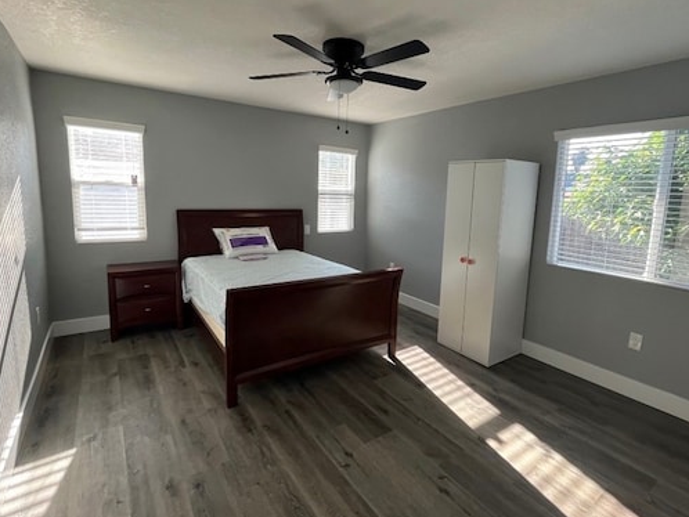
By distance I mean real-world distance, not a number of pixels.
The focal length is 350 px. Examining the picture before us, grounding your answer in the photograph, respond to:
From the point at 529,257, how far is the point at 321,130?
3070mm

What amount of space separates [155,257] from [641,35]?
4492 mm

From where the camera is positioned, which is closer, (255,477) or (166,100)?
(255,477)

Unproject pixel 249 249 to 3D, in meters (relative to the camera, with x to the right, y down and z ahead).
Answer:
(-1.05, -0.12, 4.03)

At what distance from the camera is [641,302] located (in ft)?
8.07

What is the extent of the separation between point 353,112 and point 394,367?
306 cm

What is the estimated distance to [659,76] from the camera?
2229 millimetres

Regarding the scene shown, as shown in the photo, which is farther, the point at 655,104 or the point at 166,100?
the point at 166,100

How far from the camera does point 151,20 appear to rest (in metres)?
2.09

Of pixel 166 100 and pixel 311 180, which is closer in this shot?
pixel 166 100

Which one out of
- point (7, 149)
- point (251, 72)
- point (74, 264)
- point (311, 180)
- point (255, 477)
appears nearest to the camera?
point (255, 477)

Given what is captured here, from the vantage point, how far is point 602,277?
2677 mm

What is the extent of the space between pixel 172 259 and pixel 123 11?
2534 mm

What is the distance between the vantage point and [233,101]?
4.02 meters

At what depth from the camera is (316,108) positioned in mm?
4170

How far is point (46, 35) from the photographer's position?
2.40 meters

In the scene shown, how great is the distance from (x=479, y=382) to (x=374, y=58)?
2446 mm

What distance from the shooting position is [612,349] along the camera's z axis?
8.68ft

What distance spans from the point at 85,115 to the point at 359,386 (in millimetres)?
3490

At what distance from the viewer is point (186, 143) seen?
3881 millimetres

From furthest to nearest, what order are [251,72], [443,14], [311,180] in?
[311,180] → [251,72] → [443,14]

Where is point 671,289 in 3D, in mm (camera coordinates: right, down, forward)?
(2295, 214, 2298)

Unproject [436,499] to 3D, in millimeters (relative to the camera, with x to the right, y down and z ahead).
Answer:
(199, 508, 758)
